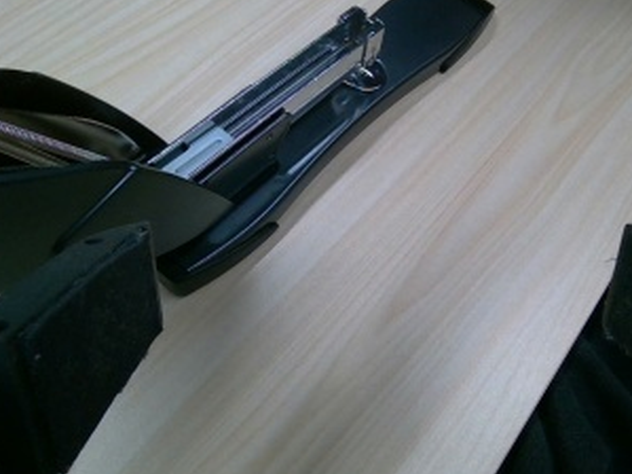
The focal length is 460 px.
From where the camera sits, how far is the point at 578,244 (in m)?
0.210

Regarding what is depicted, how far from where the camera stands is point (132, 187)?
122mm

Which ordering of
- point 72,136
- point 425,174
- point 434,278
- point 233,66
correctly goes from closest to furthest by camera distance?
1. point 72,136
2. point 434,278
3. point 425,174
4. point 233,66

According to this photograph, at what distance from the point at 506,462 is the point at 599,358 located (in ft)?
0.217

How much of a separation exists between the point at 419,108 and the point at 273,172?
0.091m

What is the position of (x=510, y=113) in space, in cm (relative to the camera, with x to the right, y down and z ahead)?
(10.6, -6.7, 24.2)

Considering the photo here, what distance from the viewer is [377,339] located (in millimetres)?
189

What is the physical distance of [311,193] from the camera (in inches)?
8.56

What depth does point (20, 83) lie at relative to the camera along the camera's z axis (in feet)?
0.418

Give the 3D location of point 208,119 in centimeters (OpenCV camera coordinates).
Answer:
(-4.1, -4.5, 18.1)

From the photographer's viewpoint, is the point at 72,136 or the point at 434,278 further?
the point at 434,278

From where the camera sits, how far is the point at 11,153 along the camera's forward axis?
0.393 feet

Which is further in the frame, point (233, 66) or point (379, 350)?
point (233, 66)

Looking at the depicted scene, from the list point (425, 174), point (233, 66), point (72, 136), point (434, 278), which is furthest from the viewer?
point (233, 66)

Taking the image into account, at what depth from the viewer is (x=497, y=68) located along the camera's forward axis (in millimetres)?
255

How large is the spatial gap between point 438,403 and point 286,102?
13.4 cm

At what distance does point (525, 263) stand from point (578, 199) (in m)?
0.049

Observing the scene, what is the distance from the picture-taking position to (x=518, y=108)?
0.244 m

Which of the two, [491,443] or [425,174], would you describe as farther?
[425,174]

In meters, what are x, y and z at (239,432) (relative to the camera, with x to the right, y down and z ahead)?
(-0.028, 0.073, 0.174)

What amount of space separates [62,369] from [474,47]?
26.6cm

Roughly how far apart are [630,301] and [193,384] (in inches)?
5.97

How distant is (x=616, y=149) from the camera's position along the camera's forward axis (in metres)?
0.235
